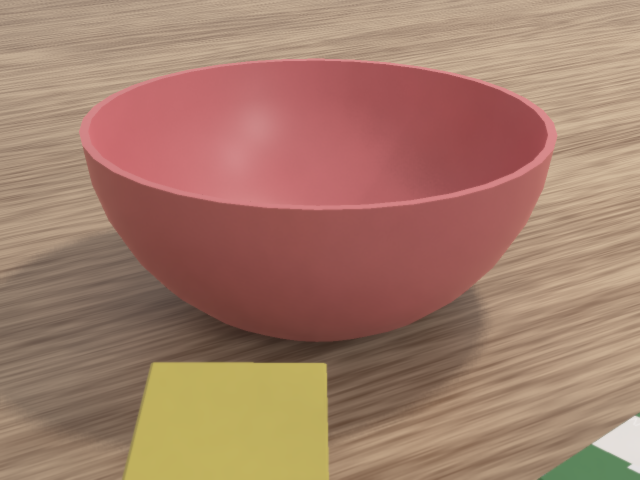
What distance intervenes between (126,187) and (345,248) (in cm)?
7.0

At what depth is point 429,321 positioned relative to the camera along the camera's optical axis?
41.3 cm

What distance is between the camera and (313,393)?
286 mm

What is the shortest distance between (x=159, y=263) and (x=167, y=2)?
0.535m

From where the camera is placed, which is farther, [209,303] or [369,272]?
[209,303]

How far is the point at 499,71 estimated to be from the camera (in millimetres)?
706

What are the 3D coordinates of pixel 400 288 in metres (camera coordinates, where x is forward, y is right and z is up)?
(0.355, 0.024, -0.014)

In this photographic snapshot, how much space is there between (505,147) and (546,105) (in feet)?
0.721

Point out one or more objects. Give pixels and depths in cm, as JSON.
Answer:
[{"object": "bowl", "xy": [317, 161], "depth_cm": 47.8}]

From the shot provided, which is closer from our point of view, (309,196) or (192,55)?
(309,196)

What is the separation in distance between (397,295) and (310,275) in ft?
0.098

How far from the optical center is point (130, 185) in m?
0.353

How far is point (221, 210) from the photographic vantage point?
33.7 centimetres

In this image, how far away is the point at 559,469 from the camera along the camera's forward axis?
0.937 feet

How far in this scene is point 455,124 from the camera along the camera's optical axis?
0.458 meters

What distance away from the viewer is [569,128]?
1.996 ft

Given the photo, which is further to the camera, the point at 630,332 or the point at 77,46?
the point at 77,46

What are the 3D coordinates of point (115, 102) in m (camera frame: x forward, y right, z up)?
(0.426, -0.073, 0.049)
